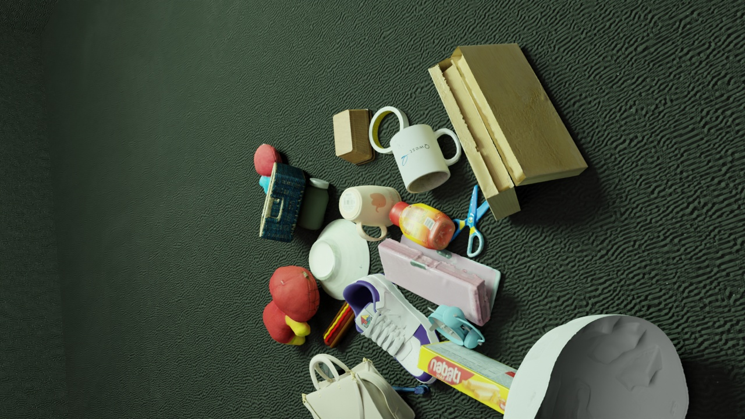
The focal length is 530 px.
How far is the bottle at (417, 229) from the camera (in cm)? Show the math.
Edges: (391, 208), (451, 238)
True size ≈ 12.4 cm
Size in the image = √((451 - 391)² + (238 - 208)²) = 67 px
Depth = focal length × true size / size in the image = 530 × 12.4 / 67 = 98.1 cm
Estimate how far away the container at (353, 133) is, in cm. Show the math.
Edges: (355, 109), (355, 164)
True size ≈ 11.6 cm
Size in the image = 164 - 109 = 55 px
Depth = focal length × true size / size in the image = 530 × 11.6 / 55 = 111.8 cm
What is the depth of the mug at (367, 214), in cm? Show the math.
Edges: (339, 200), (401, 200)
True size ≈ 12.2 cm
Size in the image = 401 - 339 = 62 px
Depth = focal length × true size / size in the image = 530 × 12.2 / 62 = 104.3 cm
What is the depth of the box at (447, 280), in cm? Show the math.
Edges: (378, 250), (495, 296)
True size ≈ 22.8 cm
Size in the image = √((495 - 378)² + (296 - 250)²) = 126 px
Depth = focal length × true size / size in the image = 530 × 22.8 / 126 = 95.9 cm
